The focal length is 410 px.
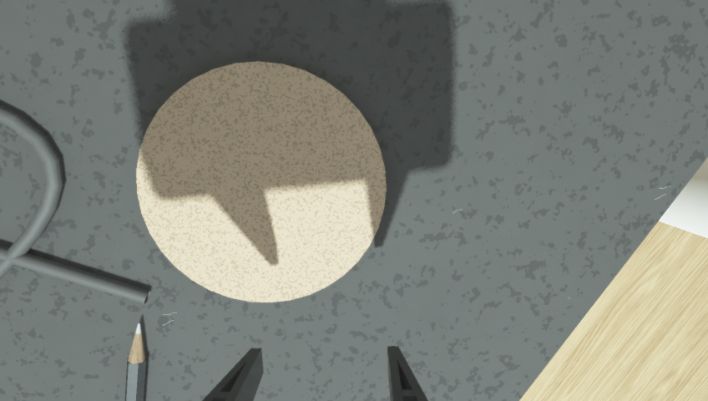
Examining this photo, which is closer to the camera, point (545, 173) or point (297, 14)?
point (297, 14)

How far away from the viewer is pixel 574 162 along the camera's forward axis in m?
0.182

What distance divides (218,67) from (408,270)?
0.119 m

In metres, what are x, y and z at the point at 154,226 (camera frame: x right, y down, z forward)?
(-0.083, 0.011, 0.168)

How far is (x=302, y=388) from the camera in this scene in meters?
0.197

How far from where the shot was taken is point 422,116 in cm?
17.1

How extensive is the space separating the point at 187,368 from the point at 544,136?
0.193 meters

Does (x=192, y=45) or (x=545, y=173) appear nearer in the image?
(x=192, y=45)

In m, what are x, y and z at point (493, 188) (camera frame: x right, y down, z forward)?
(0.062, -0.005, 0.182)

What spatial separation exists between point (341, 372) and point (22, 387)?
0.475ft

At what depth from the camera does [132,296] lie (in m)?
0.173

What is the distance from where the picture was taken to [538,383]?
104.5 cm

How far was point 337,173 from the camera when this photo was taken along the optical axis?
0.557 ft

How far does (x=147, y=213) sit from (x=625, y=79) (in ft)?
0.689

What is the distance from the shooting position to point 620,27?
0.557ft

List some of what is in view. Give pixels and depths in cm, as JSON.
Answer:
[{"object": "coaster", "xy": [260, 181], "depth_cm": 16.8}]

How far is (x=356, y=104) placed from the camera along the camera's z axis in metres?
0.168
